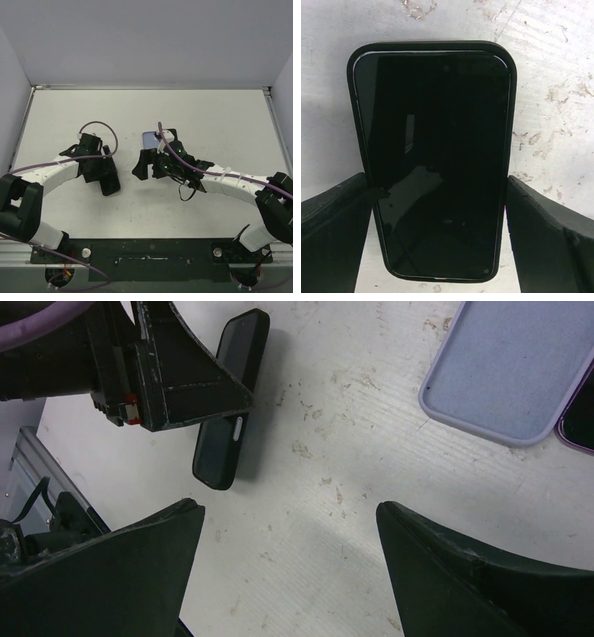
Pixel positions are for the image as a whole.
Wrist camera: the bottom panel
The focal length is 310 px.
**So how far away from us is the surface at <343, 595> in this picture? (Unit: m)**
0.234

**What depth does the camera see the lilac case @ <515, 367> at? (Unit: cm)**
18.1

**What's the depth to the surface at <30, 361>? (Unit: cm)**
16.5

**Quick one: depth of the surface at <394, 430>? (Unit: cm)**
21.9

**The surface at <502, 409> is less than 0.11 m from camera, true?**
Nope.

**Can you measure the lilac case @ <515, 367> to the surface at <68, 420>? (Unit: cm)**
55.4

